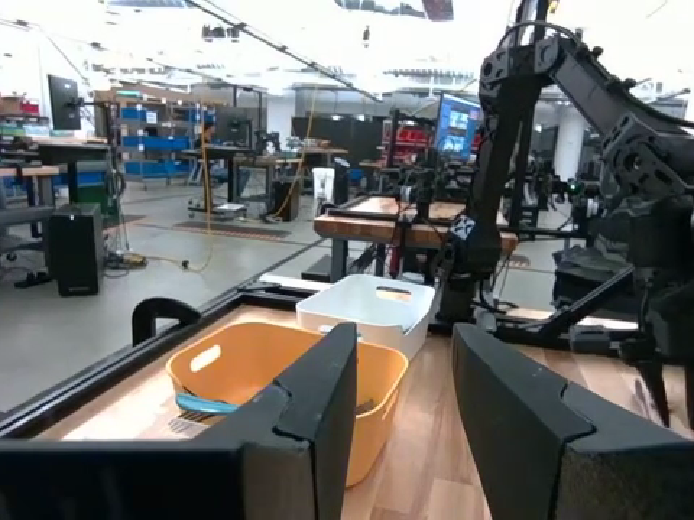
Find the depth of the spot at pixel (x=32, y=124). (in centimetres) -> 397.1
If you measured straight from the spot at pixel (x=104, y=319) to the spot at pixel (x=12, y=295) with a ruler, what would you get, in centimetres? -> 86.5
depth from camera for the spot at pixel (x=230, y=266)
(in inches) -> 163.5
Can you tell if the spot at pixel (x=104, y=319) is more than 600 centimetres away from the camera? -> no
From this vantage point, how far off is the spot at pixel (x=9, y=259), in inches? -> 151.4
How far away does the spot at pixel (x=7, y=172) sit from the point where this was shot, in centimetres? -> 332.1
